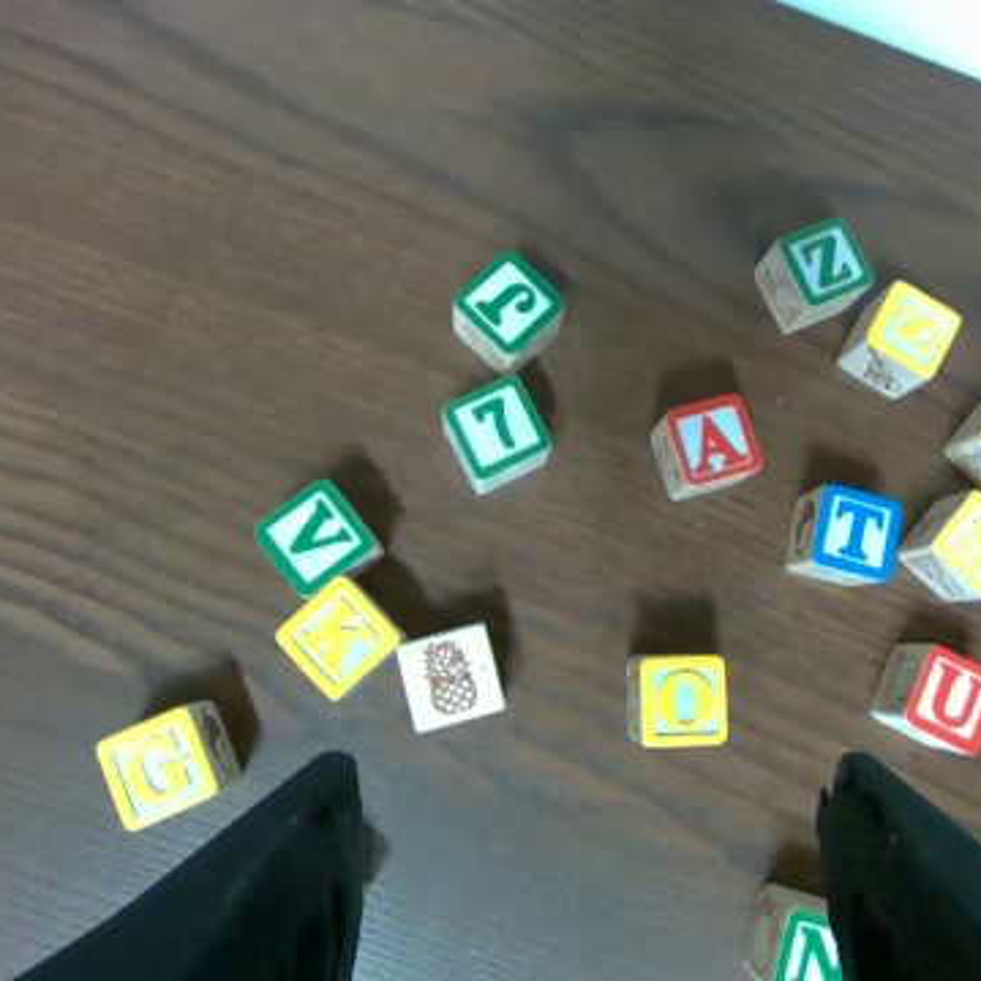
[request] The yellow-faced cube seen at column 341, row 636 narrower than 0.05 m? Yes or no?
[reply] Yes.
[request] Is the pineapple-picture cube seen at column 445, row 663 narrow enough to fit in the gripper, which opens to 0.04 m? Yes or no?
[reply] Yes.
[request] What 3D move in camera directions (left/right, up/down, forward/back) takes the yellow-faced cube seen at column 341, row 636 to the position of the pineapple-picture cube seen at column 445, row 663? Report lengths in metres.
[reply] 0.034 to the right; 0.009 down; 0.002 forward
